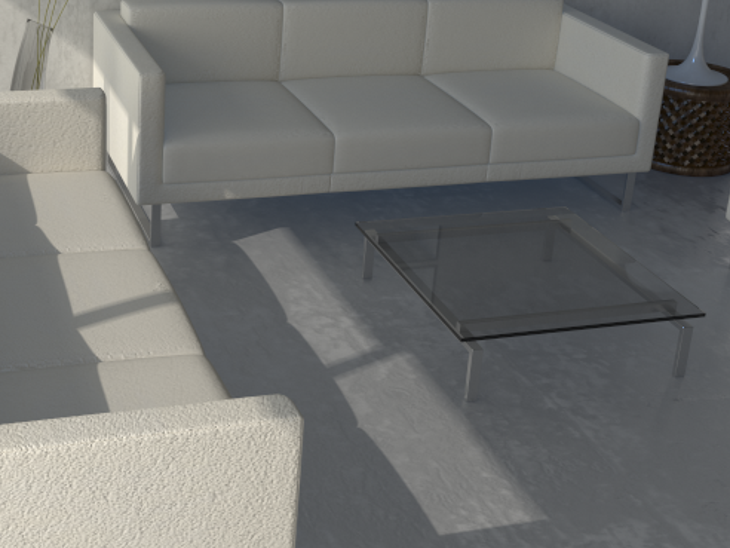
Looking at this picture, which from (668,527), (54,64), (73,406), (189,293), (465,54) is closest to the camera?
(73,406)

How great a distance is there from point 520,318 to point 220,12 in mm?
1719

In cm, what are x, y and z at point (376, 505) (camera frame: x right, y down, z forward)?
(2, 52, 306)

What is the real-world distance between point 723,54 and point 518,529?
3.32 meters

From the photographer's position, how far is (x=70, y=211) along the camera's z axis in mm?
3478

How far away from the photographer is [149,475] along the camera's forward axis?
2184 mm

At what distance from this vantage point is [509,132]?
4.51 meters

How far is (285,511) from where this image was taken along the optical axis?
2315mm

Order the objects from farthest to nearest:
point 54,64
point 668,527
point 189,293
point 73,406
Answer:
point 54,64
point 189,293
point 668,527
point 73,406

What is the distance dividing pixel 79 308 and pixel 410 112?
1.83 m

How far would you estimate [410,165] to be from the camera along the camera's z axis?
442 cm

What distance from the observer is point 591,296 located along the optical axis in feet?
12.2

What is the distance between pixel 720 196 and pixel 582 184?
51cm

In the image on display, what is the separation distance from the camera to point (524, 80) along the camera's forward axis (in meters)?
4.94

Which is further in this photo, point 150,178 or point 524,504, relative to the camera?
point 150,178

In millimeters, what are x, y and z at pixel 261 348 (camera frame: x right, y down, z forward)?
(-289, 206, 3686)

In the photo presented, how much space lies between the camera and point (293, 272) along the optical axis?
4.15m

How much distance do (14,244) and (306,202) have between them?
158 centimetres

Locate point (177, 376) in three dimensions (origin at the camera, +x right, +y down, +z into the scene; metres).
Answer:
(-0.39, 0.21, 2.75)

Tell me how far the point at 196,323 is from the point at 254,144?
69cm

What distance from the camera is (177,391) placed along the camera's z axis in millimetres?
2691

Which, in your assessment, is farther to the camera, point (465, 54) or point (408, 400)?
point (465, 54)

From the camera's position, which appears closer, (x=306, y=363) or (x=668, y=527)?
(x=668, y=527)
